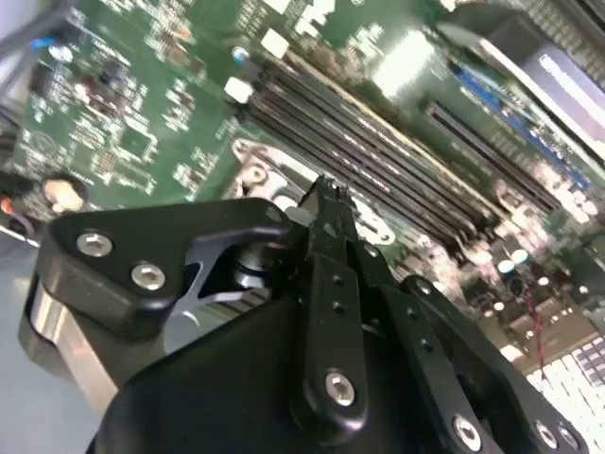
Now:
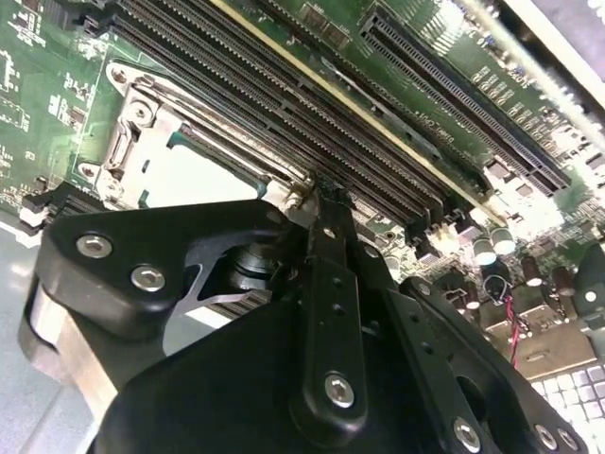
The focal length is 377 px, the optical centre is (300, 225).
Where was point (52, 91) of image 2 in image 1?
[181, 162]
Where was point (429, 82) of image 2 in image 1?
[464, 141]
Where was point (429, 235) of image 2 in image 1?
[467, 251]
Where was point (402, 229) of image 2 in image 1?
[442, 249]
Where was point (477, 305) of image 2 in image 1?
[502, 305]
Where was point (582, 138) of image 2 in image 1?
[563, 174]
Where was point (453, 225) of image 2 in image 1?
[483, 241]
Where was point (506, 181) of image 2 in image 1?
[515, 207]
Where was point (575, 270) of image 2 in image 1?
[568, 272]
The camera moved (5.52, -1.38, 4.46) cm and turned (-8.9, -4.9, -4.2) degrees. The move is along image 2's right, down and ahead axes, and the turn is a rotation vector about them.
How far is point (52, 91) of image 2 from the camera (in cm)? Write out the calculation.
Same point in image 1: (181, 162)
Lens distortion: small
Corrected for the turn = (181, 162) rotated by (8.9, 4.9, 4.2) degrees = (219, 94)
Shift in x = 219 - 52 = 167 px
Pixels from centre = 219 - 300 = -81 px
Depth = (focal length × move right - pixels from centre × move ahead) / shift = (377 × 5.52 - (-81) × 4.46) / 167 = (2081.04 - (-361.26)) / 167 = 2442.3 / 167 = 14.6 cm
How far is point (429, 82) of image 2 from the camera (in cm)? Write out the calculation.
Same point in image 1: (464, 141)
Lens distortion: small
Corrected for the turn = (464, 141) rotated by (8.9, 4.9, 4.2) degrees = (522, 86)
Shift in x = 522 - 429 = 93 px
Pixels from centre = 522 - 300 = 222 px
Depth = (focal length × move right - pixels from centre × move ahead) / shift = (377 × 5.52 - 222 × 4.46) / 93 = (2081.04 - 990.12) / 93 = 1090.92 / 93 = 11.7 cm
